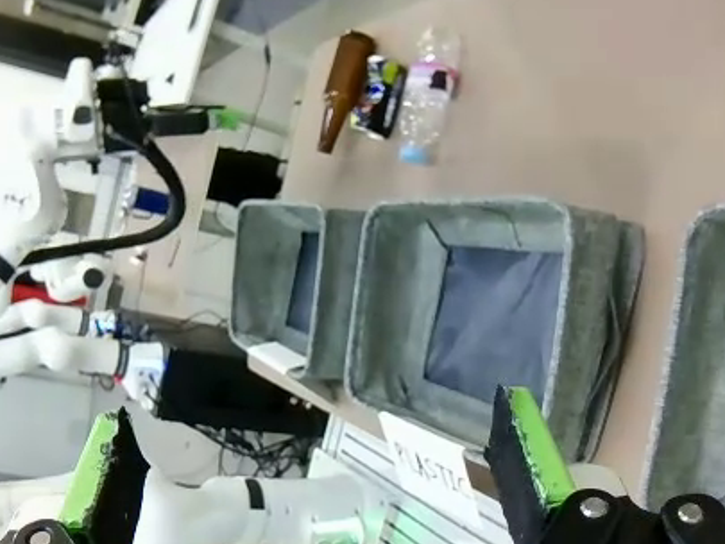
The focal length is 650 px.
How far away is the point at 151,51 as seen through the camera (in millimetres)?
2330

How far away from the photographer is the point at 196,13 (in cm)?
196.0

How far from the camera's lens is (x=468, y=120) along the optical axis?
2.499 feet

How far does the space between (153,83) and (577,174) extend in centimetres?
194.8

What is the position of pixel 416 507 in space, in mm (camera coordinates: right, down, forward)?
(83, 340, 906)

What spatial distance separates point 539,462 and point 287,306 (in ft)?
3.088

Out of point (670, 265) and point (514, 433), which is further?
point (670, 265)

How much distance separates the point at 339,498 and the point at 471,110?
61.5 cm

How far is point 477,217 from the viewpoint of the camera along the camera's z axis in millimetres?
642

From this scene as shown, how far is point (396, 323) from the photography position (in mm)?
733

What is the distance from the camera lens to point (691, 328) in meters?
0.403

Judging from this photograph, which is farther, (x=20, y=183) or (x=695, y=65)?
(x=20, y=183)

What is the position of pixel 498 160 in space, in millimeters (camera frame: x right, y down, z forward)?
(151, -122, 705)

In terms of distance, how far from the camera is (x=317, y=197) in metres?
1.047

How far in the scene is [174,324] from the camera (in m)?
1.951

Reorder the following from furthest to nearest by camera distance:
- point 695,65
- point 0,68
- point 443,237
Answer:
point 0,68, point 443,237, point 695,65

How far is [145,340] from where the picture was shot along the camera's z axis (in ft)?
5.983

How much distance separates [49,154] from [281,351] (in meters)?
0.408

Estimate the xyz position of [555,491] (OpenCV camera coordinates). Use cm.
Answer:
(3.5, 3.9, 10.9)

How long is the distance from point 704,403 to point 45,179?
70.0cm

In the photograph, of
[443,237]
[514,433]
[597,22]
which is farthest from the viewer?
[443,237]

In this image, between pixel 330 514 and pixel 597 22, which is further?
pixel 330 514

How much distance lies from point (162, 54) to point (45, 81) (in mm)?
3750
